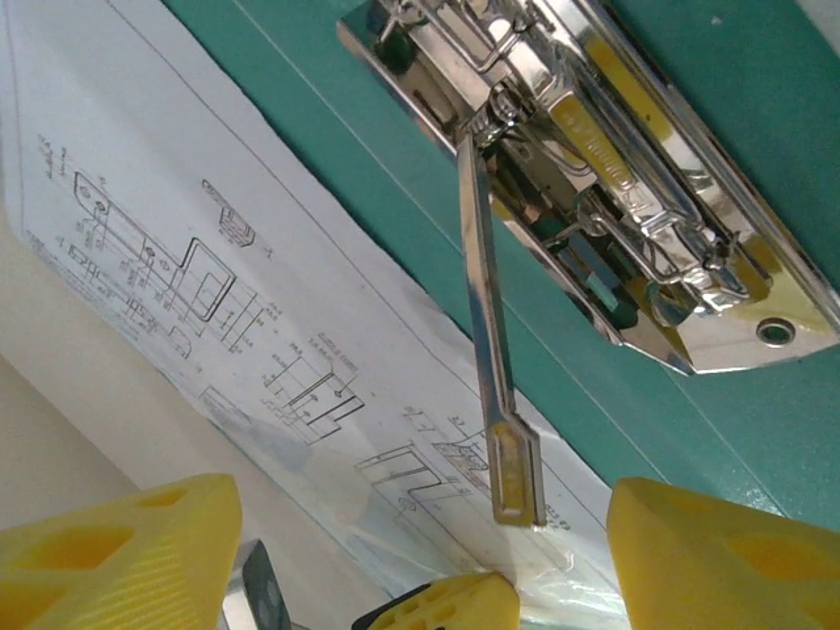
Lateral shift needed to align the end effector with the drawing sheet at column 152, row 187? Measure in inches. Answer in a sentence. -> I'd say 3.6 inches to the left.
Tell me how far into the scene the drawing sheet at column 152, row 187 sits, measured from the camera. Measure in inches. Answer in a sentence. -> I'd estimate 6.8 inches.
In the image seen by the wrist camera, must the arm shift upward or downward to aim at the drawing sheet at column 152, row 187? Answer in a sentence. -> That's a move up.
